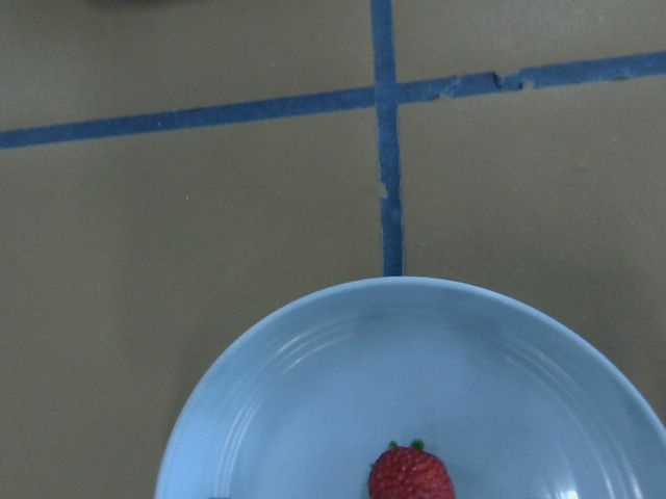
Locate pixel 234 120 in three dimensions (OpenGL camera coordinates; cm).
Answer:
(-4.8, 6.2, -23.3)

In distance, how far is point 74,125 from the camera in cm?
25.1

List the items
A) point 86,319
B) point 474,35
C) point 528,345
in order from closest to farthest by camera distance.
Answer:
point 528,345, point 474,35, point 86,319

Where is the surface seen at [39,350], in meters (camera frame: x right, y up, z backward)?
(-0.149, -0.052, -0.242)

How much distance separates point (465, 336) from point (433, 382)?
2.4cm

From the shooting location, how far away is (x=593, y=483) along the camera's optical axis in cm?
18.3

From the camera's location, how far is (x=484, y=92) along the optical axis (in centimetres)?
21.1

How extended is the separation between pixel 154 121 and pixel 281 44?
0.244ft

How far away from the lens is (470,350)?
0.196 metres

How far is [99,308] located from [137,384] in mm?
43

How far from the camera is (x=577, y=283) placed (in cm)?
19.5

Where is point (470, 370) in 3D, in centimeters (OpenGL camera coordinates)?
(5.6, -5.0, -19.6)

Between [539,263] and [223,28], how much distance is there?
0.186 metres

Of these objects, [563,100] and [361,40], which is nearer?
[563,100]

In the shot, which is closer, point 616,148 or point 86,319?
point 616,148

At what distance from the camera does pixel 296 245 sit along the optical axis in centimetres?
22.1

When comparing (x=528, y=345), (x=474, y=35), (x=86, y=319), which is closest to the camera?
(x=528, y=345)

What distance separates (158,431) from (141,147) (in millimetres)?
139

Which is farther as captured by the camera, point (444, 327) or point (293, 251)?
point (293, 251)

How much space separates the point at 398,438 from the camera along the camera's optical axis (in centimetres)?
20.1

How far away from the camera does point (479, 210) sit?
20.6 cm

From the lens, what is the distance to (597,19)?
20.4cm

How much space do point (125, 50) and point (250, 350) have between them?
0.560 ft
